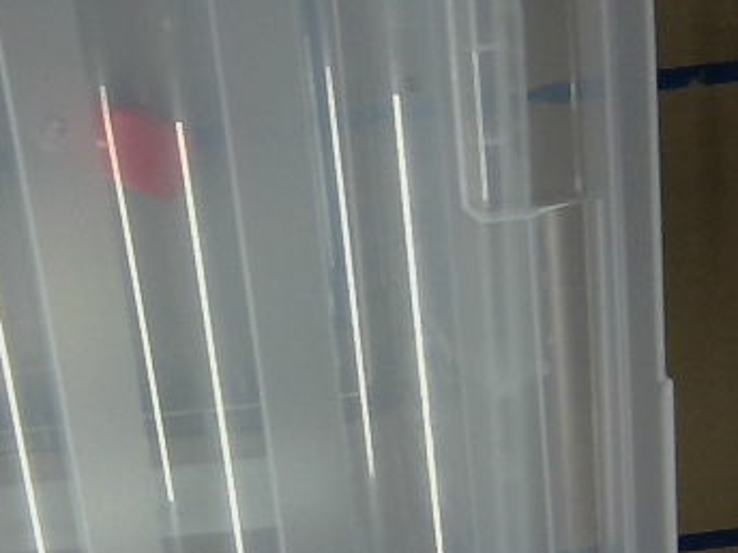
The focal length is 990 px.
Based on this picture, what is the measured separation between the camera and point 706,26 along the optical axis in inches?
18.25

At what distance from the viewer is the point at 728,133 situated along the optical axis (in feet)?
1.563

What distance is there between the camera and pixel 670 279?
494 mm

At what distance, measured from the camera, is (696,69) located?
46.8 cm

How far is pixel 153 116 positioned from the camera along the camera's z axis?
1.328ft

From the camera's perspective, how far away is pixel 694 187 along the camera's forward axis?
1.581 ft

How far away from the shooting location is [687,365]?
505mm

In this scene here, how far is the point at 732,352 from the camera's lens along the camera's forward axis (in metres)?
0.504
